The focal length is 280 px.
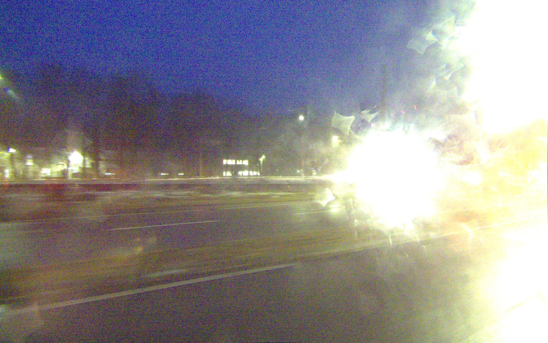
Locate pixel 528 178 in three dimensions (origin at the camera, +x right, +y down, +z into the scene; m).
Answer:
(35.12, 0.68, 39.07)

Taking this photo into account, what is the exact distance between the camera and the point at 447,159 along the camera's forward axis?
61947mm

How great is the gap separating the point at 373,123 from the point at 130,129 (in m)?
38.0

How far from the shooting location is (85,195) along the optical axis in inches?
443

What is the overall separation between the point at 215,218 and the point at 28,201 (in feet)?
22.5

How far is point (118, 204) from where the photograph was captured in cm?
1094

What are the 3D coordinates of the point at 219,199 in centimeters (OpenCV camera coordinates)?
(-265, 115, 1319)

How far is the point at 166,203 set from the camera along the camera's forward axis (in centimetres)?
1178

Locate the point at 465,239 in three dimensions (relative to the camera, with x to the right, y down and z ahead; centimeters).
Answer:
(443, 148, 655)

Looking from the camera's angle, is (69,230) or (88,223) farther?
(69,230)

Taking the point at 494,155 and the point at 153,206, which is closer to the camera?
the point at 153,206

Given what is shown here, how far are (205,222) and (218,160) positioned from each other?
46.2 metres

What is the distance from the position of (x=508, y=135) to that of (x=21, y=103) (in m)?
69.3

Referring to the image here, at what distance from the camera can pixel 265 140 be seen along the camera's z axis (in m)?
55.6

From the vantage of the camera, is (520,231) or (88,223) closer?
(520,231)

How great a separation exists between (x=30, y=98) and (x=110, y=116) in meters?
10.8

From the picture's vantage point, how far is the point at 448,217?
8995mm

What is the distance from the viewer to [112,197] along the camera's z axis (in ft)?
38.6

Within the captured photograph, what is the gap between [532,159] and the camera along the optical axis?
127 feet

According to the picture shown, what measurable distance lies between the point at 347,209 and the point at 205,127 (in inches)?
1522

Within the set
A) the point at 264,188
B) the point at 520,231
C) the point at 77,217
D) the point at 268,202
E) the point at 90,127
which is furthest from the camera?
the point at 90,127

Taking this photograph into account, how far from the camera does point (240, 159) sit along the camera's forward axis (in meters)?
56.8

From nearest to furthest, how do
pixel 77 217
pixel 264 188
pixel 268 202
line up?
1. pixel 77 217
2. pixel 268 202
3. pixel 264 188
